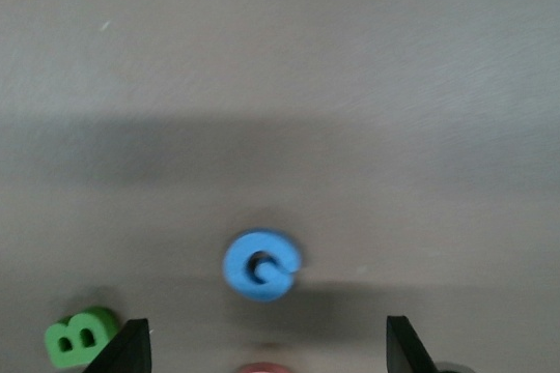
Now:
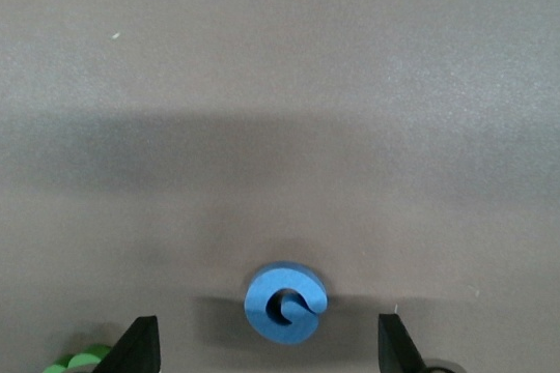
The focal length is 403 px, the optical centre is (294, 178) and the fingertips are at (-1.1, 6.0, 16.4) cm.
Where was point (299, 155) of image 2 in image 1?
[289, 152]
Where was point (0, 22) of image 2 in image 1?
[1, 15]
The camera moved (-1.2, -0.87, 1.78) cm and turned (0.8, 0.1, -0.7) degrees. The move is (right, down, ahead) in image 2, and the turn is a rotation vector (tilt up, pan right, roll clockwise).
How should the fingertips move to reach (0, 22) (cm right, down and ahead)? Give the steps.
In image 1: (1, 15)
Lens distortion: small
Corrected for the turn = (1, 15) rotated by (-0.8, -0.1, 0.7) degrees = (4, 18)
Parallax in x = 4 - 0 = 4 px, too small to triangulate
Estimated depth ≈ 15.5 cm
Right of the camera ≈ -11.5 cm
Down from the camera ≈ -6.1 cm
Offset = (right, down, depth) - fingertips = (-11.5, -6.1, 15.5) - (-1.1, 6.0, 16.4) = (-10.4, -12.1, -0.9) cm
If I closed now, would that point be between the fingertips? no
